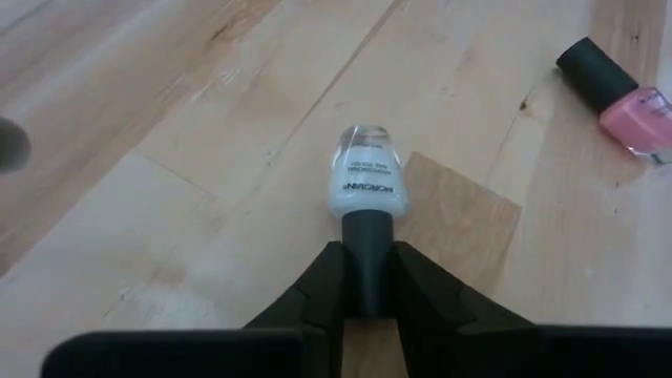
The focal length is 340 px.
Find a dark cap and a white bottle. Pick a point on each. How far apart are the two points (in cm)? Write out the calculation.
Dark cap: at (603, 83), depth ≈ 12.0 cm
White bottle: at (368, 188), depth ≈ 9.7 cm
Gap in the image plane ≈ 9.4 cm
Depth gap = 12.0 − 9.7 = 2.3 cm
Distance = √(gap in the image plane² + depth gap²) = √(9.4² + 2.3²) = 9.7 cm
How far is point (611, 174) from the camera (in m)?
0.113
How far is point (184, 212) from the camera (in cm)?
9.6
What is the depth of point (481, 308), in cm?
6.4
